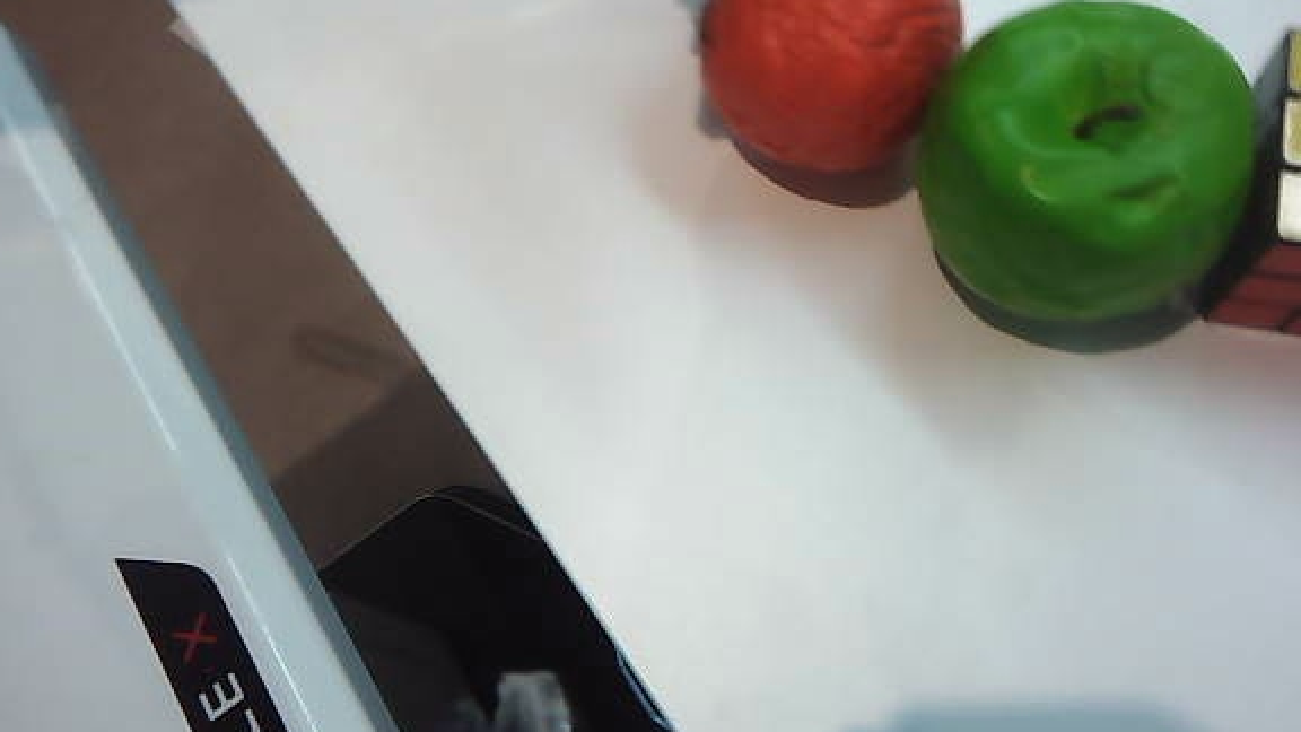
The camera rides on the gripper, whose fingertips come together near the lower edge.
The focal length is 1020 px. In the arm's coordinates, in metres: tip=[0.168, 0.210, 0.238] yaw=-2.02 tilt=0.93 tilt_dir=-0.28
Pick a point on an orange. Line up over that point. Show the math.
Orange: at (832, 23)
Spot straight below the gripper: (728, 718)
Gap right in the image ≈ 0.038 m
Gap up in the image ≈ 0.172 m
Image right, in the arm's axes = (cos(yaw), sin(yaw)) = (cos(-2.02), sin(-2.02)) = (-0.434, -0.901)
Image up, in the arm's axes = (-sin(yaw), cos(yaw)) = (0.901, -0.434)
Move = gap right * image right + gap up * image up = 0.038 * (-0.434, -0.901) + 0.172 * (0.901, -0.434) = (0.138, -0.109) m
Goal = tip + move = (0.168, 0.210) + (0.138, -0.109) = (0.306, 0.101) m
Distance to move = sqrt(0.138^2 + (-0.109)^2) = 0.176 m
Lined up already (within 0.02 m)? 0.176 >= 0.02, so no
